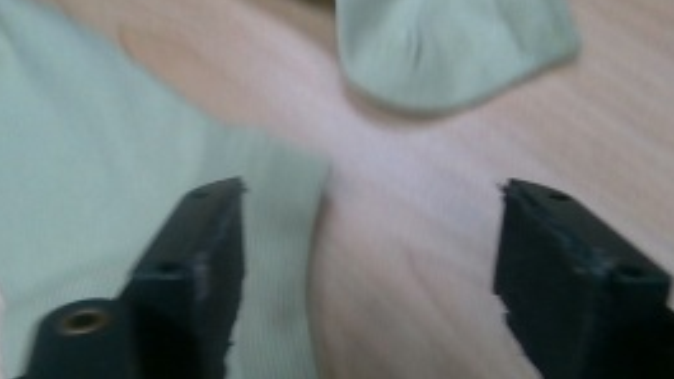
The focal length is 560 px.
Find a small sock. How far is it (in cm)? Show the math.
Position in the image: (54, 148)
Edges: (5, 361), (162, 85)
Span in the image = √((162 - 5)² + (361 - 85)²) = 318 px
Physical span ≈ 9.1 cm
Distance = focal length · physical span / span in the image = 560 · 9.1 / 318 = 16.0 cm
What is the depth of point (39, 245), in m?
0.154
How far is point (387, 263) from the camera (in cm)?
14.6
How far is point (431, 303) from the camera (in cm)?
14.0
